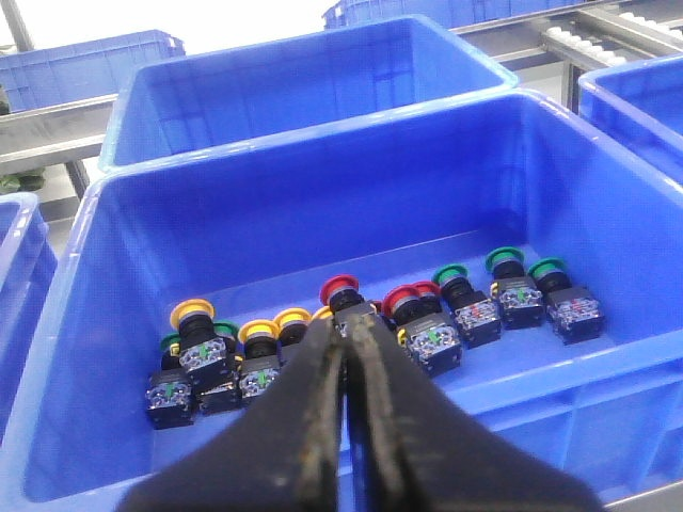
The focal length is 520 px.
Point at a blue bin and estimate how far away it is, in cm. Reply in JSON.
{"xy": [195, 104], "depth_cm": 76.8}
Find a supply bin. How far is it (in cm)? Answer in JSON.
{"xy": [27, 256], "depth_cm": 41.9}
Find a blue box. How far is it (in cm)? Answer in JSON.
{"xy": [632, 114], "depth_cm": 44.9}
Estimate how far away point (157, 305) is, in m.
0.53
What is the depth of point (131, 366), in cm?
42.4
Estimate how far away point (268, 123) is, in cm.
80.6
